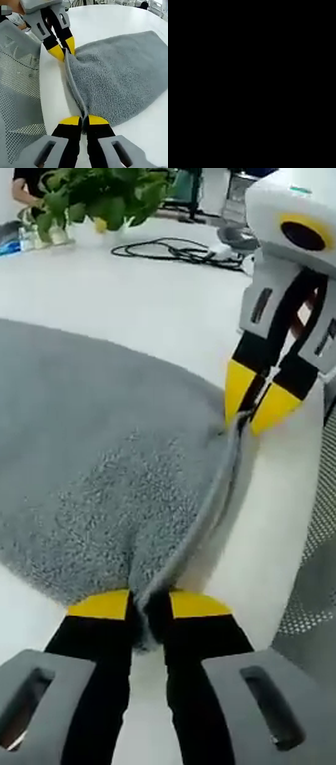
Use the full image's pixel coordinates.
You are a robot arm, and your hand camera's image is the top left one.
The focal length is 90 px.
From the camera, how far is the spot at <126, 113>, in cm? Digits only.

12.6

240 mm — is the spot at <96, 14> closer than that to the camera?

No.

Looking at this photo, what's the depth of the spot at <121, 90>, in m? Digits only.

0.145

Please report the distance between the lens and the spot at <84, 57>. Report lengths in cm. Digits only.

18.9

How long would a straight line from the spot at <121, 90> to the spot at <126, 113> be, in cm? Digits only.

4.2

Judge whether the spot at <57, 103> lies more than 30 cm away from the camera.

No.

